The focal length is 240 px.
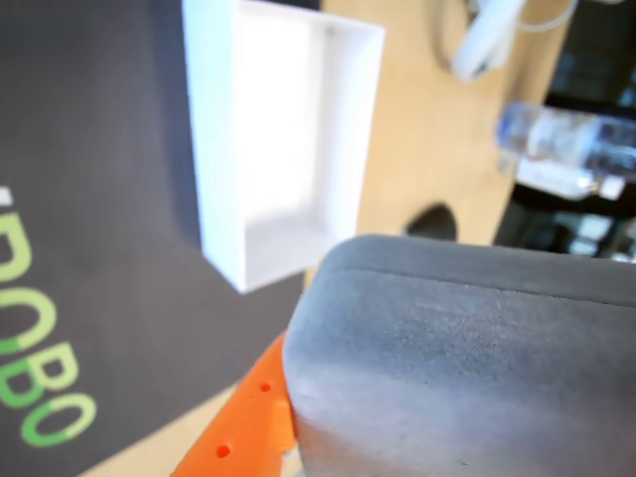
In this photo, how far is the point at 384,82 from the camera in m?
0.320

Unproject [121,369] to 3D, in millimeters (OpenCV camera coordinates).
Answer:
(-218, 151, 280)

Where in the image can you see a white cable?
[488,35]

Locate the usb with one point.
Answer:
(457, 357)

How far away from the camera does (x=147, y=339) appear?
283 millimetres

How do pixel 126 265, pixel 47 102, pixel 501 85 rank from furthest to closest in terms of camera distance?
pixel 501 85, pixel 126 265, pixel 47 102

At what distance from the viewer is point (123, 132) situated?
0.205 meters

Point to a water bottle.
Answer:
(566,143)

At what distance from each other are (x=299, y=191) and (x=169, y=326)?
0.747 feet

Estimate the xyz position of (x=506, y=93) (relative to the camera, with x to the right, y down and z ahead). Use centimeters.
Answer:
(38.5, -28.5, 47.6)

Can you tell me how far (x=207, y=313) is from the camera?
31.4 centimetres

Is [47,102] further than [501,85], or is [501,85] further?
[501,85]

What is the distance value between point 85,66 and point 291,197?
21.0 centimetres

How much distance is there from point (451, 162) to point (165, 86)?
47.2 centimetres

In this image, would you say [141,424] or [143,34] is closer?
[143,34]

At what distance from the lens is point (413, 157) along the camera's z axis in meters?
0.406

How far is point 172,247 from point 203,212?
0.050 m

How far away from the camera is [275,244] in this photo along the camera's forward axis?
0.289 metres

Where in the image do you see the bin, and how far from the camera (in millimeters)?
(282, 149), 282 millimeters

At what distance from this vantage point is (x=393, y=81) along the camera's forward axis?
327mm

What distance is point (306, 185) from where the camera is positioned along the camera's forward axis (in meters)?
0.317
